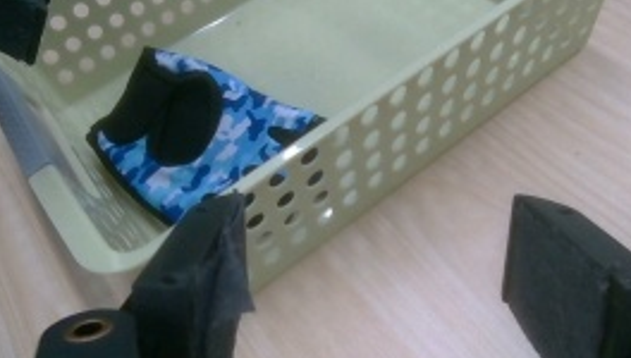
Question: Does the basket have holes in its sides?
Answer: Yes, the basket's sides have rows of holes.

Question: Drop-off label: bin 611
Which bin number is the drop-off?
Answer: Bin 611.

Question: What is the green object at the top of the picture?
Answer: It is a plastic basket with holes in its sides.

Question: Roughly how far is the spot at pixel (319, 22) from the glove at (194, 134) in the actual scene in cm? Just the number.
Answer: 12.9

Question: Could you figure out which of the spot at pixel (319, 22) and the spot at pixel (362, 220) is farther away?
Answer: spot at pixel (319, 22)

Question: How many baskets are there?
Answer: One basket.

